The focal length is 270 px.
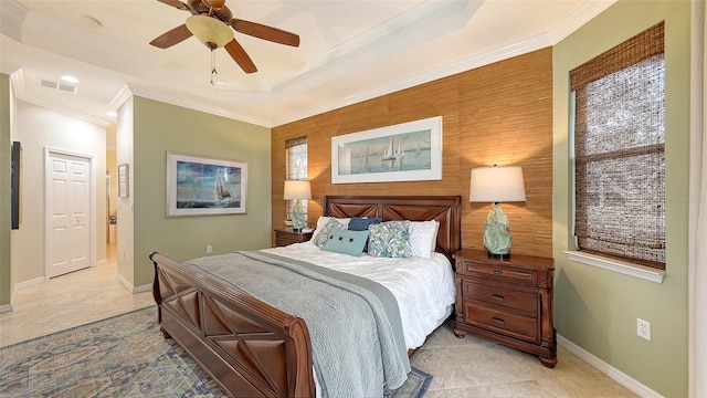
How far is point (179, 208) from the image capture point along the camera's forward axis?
13.5 feet

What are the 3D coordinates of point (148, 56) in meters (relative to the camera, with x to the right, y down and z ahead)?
(-2.49, -1.73, 3.28)

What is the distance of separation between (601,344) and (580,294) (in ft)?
1.21

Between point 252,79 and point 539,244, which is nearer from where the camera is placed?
point 539,244

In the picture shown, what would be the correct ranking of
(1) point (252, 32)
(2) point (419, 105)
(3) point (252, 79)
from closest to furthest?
1. (1) point (252, 32)
2. (2) point (419, 105)
3. (3) point (252, 79)

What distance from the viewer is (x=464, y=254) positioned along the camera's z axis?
2.63m

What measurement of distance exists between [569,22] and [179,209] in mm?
5124

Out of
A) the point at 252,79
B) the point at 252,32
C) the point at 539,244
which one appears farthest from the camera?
the point at 252,79

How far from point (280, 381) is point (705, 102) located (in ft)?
8.58

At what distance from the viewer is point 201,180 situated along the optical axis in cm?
437

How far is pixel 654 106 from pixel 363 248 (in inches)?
100

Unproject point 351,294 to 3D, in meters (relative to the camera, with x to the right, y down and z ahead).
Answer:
(-0.01, 0.60, 1.68)

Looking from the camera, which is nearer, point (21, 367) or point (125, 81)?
point (21, 367)

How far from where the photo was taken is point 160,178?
3.94 metres

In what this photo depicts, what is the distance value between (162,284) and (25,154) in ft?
12.4

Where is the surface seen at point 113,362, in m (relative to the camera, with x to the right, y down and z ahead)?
(-1.95, 1.32, 2.19)

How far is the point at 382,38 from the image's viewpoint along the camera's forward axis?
2842mm

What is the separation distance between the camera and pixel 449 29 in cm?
249

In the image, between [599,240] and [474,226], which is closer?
[599,240]

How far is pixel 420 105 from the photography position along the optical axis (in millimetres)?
3359

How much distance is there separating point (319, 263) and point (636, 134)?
2.68 metres

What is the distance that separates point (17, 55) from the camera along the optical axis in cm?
291

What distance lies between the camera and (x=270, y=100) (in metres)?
4.20
